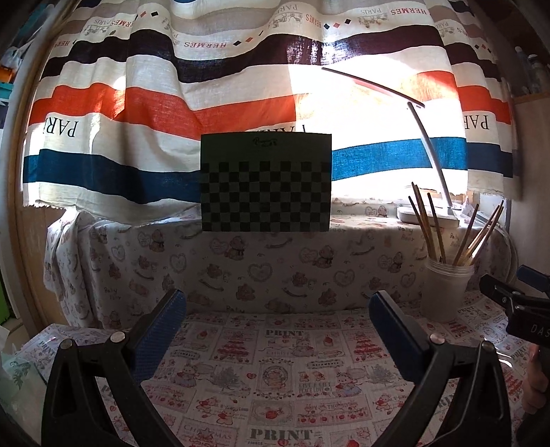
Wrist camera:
Q1. which is deeper point 416,289 or point 239,364
Options: point 239,364 | point 416,289
A1. point 416,289

Q2. camera to point 286,230 distance pls
Options: 0.92 meters | 0.29 meters | 0.52 meters
A2. 0.29 meters

Q3. If I'm looking through this camera, how far away is point 306,308?
Options: 1.09 meters | 0.34 meters | 0.50 meters | 0.74 meters
A3. 0.34 meters

Q4. From where this photo was taken, how far away is point 221,220?
Options: 0.28 meters | 0.50 meters
A4. 0.28 meters

